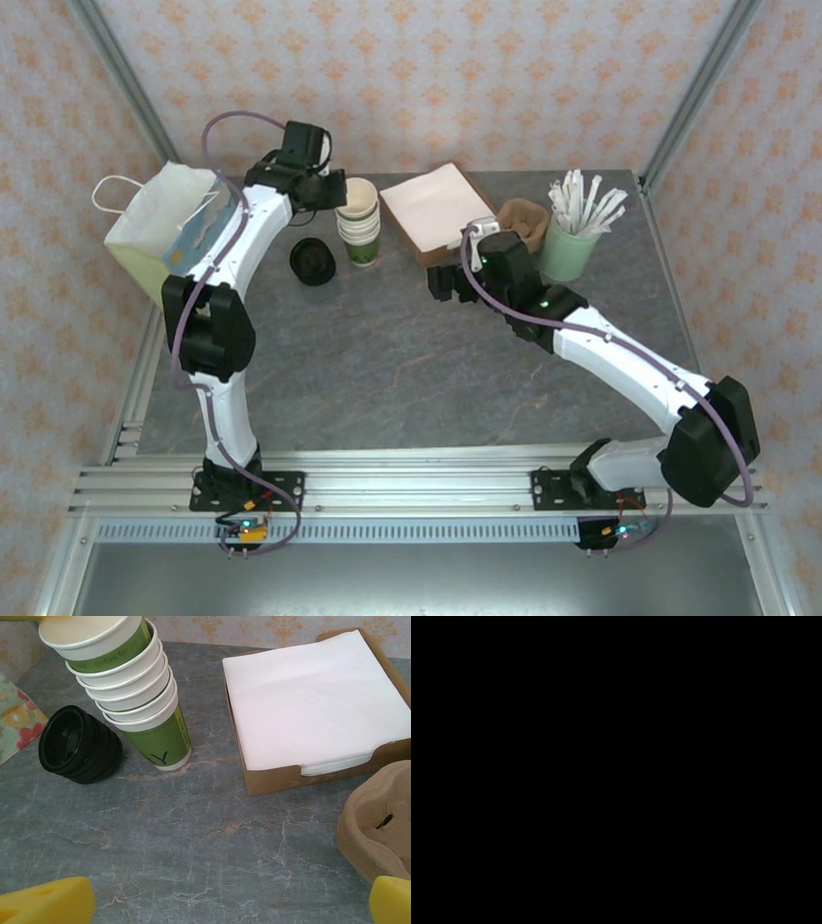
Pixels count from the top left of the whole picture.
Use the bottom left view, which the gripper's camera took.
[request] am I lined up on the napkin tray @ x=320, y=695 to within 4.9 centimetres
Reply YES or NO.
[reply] NO
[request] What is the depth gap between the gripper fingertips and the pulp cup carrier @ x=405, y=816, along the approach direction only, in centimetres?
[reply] 15.2 centimetres
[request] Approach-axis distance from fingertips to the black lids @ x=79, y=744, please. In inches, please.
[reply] 10.1 inches
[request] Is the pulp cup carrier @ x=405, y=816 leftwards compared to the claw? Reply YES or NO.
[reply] NO
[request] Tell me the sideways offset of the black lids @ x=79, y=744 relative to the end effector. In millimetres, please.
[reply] left by 185 millimetres
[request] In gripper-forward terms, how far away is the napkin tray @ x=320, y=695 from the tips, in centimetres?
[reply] 29.7 centimetres
